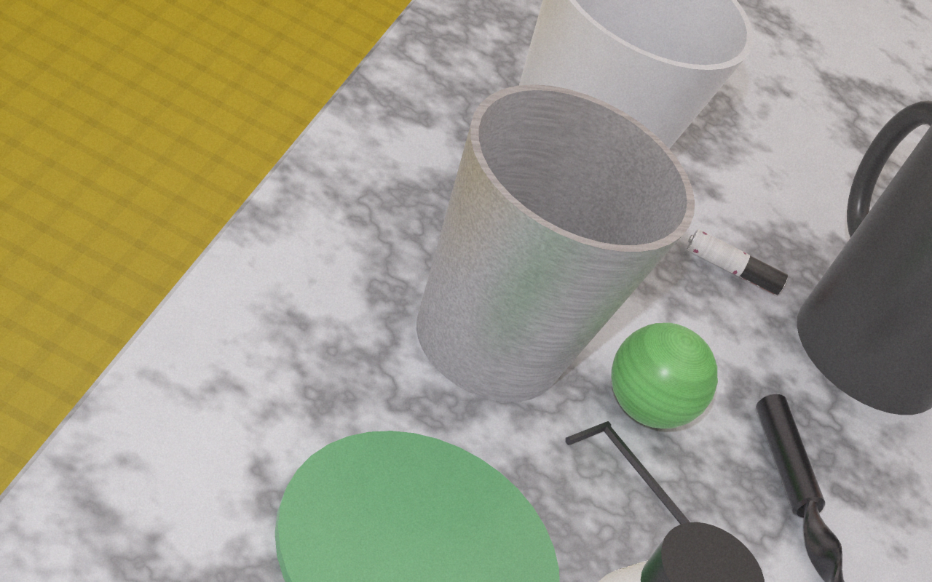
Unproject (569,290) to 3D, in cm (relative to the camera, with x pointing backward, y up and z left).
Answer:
(-52.9, 0.0, -3.5)

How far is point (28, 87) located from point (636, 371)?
4.764ft

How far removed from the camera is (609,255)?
515 millimetres

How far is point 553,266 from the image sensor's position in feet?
1.708

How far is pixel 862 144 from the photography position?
0.802 meters

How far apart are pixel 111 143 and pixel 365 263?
4.331ft

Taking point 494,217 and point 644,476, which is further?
point 644,476

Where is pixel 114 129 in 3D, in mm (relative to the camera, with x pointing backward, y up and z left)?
(-1880, 192, 419)

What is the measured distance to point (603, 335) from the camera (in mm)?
628

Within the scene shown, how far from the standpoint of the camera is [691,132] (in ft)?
2.472

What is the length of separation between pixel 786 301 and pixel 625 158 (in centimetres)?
14.7

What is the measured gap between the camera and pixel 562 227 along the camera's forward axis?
23.53 inches

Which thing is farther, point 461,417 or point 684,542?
point 461,417

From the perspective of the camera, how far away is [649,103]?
630 millimetres

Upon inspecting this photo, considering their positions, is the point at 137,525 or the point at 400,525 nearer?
the point at 137,525

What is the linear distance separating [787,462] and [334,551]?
191mm

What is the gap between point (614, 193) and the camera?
581mm
